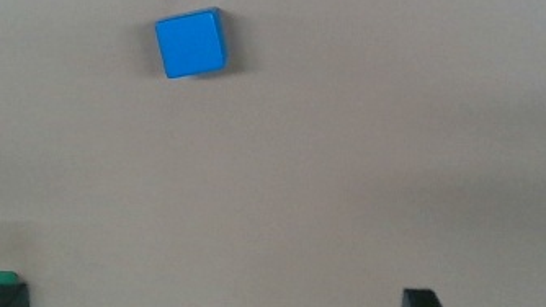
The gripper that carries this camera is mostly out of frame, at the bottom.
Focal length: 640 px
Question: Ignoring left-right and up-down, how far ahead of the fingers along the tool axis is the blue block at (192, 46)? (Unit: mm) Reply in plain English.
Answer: That'd be 368 millimeters.

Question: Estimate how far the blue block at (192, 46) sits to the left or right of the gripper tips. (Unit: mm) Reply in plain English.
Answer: About 45 millimeters left, I think.

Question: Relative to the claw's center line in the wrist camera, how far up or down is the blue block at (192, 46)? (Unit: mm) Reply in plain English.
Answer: Estimate: 41 millimeters up.

